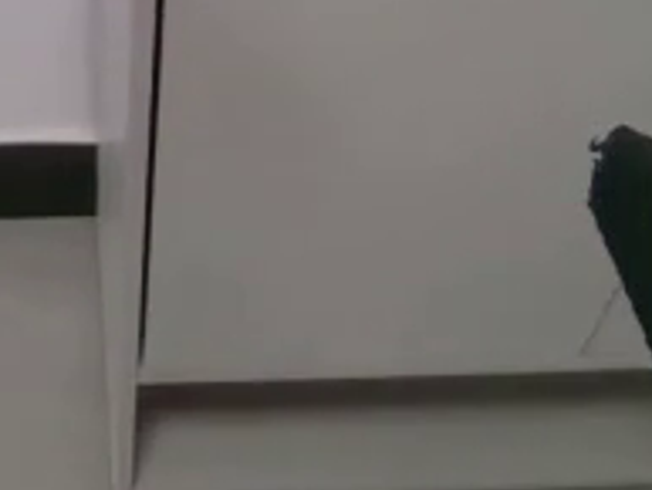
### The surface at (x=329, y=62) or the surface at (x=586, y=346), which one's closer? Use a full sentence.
For the surface at (x=586, y=346) versus the surface at (x=329, y=62), closer to the camera is the surface at (x=329, y=62).

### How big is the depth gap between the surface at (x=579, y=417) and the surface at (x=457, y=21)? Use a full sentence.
The depth offset of the surface at (x=579, y=417) relative to the surface at (x=457, y=21) is 28.1 cm.

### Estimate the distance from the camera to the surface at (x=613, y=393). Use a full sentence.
The photo places the surface at (x=613, y=393) at a depth of 69.7 cm.

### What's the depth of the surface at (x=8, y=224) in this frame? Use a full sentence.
In camera coordinates, the surface at (x=8, y=224) has a depth of 71.5 cm.

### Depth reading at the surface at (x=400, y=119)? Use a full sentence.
From where the picture was taken, the surface at (x=400, y=119) is about 43.4 cm away.

